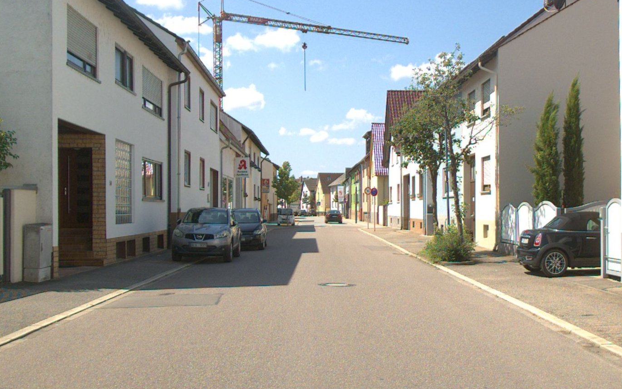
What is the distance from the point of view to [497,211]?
25.5m

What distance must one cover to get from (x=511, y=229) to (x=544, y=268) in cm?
747

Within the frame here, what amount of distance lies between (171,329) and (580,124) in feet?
64.3

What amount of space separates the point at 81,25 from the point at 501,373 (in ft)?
46.8

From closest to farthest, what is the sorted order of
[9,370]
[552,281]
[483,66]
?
[9,370] < [552,281] < [483,66]

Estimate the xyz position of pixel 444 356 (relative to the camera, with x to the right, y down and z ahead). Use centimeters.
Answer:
(138, 159, 752)

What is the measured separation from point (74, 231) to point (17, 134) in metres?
5.10

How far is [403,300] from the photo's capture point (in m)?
12.2

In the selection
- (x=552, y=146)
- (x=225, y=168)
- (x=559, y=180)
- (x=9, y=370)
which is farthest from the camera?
(x=225, y=168)

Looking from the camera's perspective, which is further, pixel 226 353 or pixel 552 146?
pixel 552 146

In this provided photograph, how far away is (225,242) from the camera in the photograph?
22.1 metres

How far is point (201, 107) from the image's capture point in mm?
34746

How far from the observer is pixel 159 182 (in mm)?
26721

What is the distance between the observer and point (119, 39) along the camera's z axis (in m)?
20.9

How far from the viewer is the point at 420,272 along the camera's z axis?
18142mm

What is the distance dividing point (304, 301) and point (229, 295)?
6.13 feet

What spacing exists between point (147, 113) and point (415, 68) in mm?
8844

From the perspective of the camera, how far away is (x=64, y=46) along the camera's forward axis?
651 inches

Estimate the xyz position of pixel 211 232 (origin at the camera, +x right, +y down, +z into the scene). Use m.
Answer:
(-2.93, 1.07, 21.92)

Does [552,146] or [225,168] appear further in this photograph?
[225,168]

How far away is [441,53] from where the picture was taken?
21.1 m

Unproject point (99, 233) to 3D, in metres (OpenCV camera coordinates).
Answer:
(-5.56, 0.99, 19.66)

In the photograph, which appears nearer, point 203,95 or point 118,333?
point 118,333
